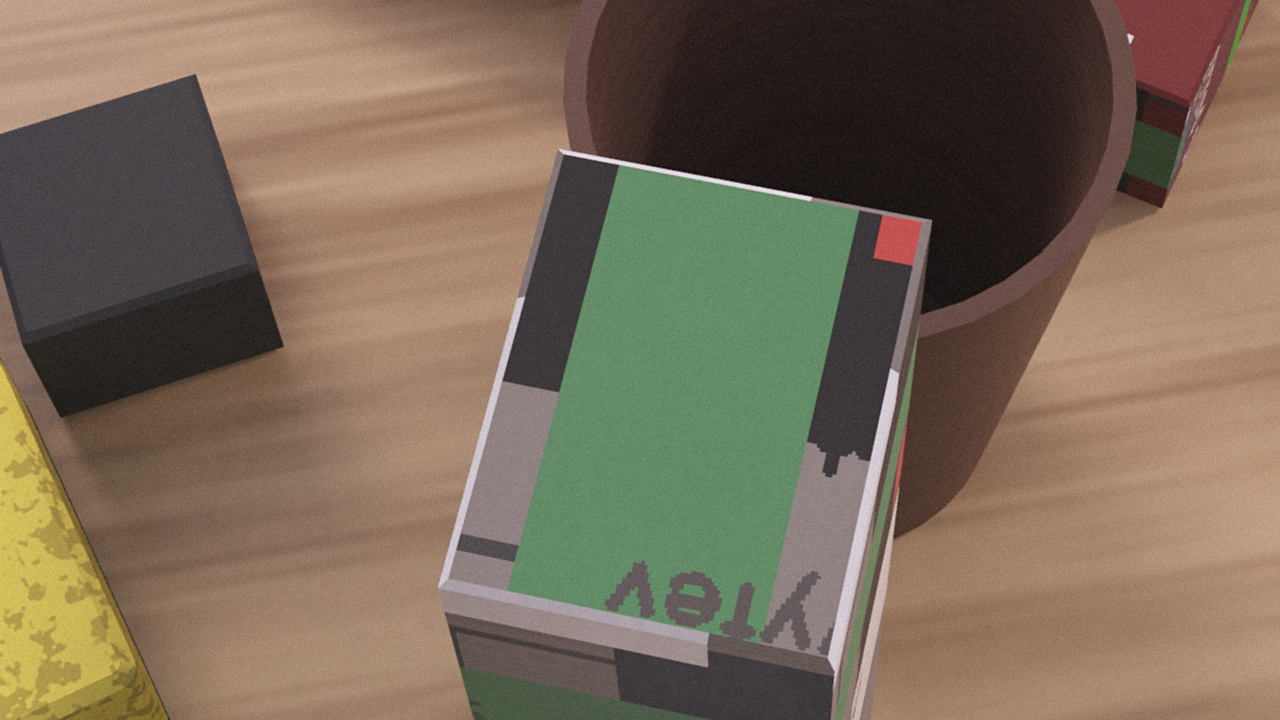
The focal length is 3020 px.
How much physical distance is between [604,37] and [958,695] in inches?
4.96

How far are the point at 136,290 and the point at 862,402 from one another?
218 mm

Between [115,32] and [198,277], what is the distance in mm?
73

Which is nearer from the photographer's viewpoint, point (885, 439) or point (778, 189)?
point (885, 439)

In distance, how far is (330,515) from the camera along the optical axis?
1.584ft

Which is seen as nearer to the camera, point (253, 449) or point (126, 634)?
point (126, 634)

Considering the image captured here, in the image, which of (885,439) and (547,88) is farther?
(547,88)

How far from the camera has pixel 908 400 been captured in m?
0.314

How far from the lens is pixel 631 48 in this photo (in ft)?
1.365

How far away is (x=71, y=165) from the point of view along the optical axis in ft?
1.559

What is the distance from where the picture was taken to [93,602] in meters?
0.439

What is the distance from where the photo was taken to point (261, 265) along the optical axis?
502 mm

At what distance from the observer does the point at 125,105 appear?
0.479 meters

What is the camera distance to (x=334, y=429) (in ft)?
1.605

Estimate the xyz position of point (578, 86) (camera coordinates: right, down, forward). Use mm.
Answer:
(-8, -36, 396)

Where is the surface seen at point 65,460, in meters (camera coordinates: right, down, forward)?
(-0.093, 0.016, 0.488)

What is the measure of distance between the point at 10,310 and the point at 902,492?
6.05 inches

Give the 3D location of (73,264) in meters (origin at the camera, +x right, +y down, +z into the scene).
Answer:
(-0.088, -0.015, 0.468)

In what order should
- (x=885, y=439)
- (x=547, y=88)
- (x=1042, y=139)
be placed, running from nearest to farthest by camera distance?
(x=885, y=439)
(x=1042, y=139)
(x=547, y=88)

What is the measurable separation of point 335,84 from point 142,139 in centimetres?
4.8

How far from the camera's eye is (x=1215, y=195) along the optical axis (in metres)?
0.501

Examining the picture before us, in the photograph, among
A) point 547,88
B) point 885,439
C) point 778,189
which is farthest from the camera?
point 547,88

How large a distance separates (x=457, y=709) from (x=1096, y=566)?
103 millimetres
